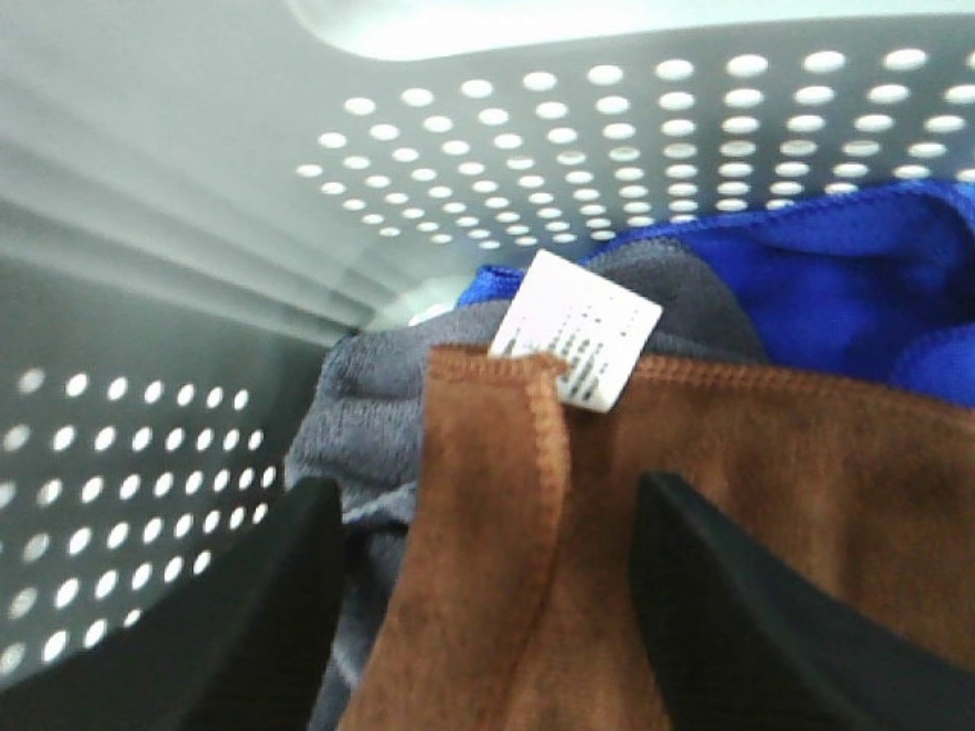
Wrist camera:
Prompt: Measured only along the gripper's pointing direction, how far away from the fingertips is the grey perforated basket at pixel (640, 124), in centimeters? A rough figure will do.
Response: 3 centimeters.

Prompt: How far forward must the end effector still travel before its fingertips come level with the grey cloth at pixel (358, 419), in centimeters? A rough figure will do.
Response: 6 centimeters.

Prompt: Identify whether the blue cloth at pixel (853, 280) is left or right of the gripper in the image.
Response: Right.

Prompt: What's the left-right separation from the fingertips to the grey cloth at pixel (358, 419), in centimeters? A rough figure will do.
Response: Left: 3 centimeters.

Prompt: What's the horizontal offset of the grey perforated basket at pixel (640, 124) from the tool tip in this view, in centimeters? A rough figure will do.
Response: Right: 3 centimeters.

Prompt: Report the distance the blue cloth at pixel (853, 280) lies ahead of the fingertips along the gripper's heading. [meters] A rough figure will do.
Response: 0.05 meters.

